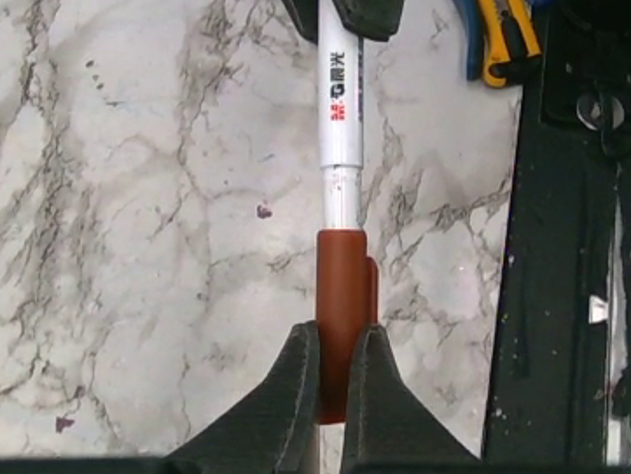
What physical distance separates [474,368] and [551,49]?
8.61 inches

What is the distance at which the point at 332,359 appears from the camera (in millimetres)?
138

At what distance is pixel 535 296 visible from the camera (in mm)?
371

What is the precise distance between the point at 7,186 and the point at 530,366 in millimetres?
312

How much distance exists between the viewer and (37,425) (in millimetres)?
350

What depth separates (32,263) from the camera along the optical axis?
0.39 m

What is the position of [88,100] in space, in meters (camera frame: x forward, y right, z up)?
(0.435, -0.139, 0.084)

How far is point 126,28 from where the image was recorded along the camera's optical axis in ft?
1.51

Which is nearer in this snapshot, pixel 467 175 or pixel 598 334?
pixel 598 334

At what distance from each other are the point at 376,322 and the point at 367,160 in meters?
0.28

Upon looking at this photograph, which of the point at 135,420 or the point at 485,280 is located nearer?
the point at 135,420

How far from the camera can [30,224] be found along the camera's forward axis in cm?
39.9

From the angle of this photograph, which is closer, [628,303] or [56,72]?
[628,303]

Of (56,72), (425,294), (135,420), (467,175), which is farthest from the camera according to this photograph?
(56,72)

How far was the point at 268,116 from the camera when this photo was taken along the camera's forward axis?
16.80 inches

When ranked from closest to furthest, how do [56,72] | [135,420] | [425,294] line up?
1. [135,420]
2. [425,294]
3. [56,72]

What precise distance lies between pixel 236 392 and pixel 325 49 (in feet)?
0.79

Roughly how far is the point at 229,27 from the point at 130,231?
156 mm

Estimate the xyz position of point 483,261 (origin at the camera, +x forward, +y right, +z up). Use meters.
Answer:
(0.381, 0.095, -0.014)

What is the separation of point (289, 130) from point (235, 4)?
0.11m

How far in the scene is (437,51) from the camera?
445mm

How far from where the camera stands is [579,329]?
0.36 meters

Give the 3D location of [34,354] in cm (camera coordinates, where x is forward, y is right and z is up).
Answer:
(36.7, -14.6, -6.1)
